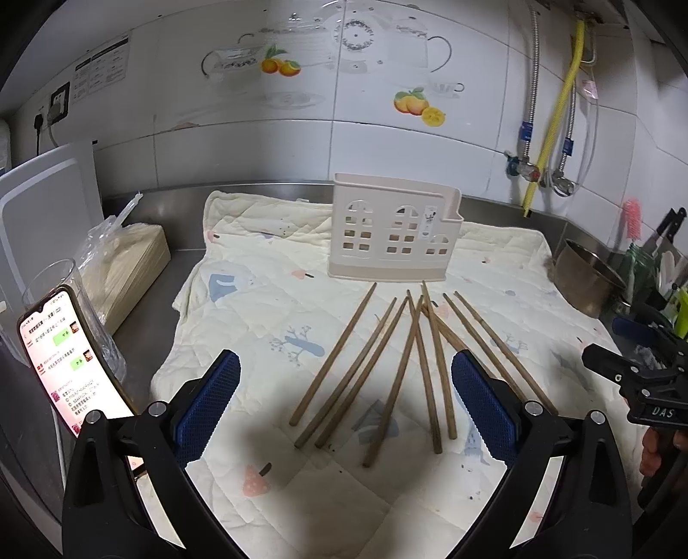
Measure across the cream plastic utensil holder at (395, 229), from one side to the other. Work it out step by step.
Physical size ~ 15.5 cm
Edge pixels: (391, 281), (400, 179)
Size in pixels = sqrt((400 - 391)**2 + (281 - 179)**2) = 102 px
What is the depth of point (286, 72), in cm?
32.2
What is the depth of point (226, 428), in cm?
18.2
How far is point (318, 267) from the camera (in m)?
0.409
